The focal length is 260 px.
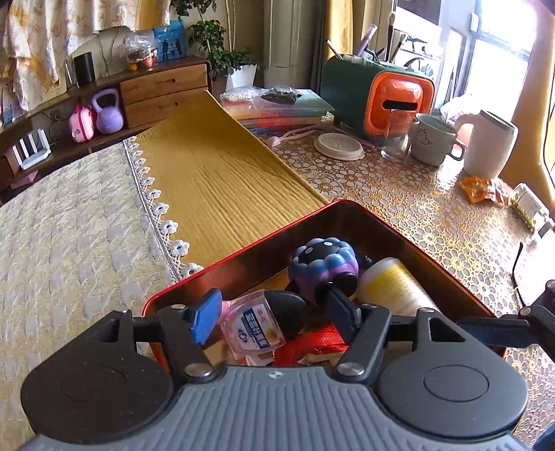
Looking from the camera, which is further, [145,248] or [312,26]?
[312,26]

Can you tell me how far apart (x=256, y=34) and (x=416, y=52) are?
44.04 inches

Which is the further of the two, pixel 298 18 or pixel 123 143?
pixel 298 18

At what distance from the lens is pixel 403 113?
14.54 inches

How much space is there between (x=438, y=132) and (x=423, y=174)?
7.8 cm

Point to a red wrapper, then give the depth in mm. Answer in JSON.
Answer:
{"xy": [312, 347], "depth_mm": 144}

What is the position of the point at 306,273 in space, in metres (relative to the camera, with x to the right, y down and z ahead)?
(0.021, 0.028, 0.169)

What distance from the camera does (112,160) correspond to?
1.204 ft

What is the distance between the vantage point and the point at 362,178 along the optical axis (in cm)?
35.1

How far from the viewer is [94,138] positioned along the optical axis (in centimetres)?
117.2

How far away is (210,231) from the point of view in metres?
0.261

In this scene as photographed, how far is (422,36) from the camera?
4.038ft

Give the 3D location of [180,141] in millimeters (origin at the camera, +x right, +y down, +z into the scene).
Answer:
(-157, -151, 398)

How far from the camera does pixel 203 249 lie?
24.4 centimetres

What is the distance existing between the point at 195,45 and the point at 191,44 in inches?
1.04

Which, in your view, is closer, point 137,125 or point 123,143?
point 123,143

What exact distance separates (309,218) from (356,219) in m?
0.045

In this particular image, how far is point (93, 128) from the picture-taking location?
1.144 meters

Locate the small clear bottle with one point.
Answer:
(258, 326)

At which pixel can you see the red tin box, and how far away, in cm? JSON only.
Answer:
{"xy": [370, 236], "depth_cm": 20.3}
